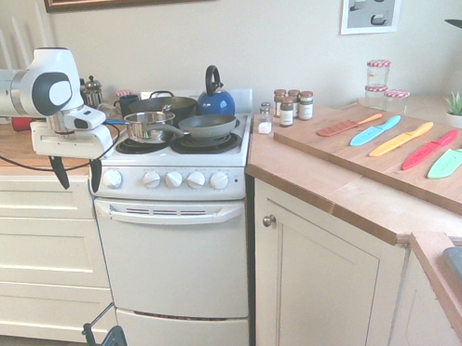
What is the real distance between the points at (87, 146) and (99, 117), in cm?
7.4
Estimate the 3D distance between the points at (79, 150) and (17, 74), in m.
0.220
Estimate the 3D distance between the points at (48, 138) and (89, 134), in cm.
12.6
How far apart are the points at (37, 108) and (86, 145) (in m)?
0.168
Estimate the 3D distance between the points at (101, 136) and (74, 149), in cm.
8.6
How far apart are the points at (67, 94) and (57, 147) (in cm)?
17.4
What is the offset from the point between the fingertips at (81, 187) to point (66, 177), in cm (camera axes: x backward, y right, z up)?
-0.3, -3.9, 2.6
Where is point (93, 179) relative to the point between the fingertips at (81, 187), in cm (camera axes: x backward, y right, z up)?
3.8, 4.2, 2.2
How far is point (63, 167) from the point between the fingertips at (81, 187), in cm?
6.6
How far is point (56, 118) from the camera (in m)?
0.803
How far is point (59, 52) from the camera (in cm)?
75.8
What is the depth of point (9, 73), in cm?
71.3
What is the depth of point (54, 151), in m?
0.877
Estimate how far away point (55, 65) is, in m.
0.746
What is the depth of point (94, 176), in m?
0.883
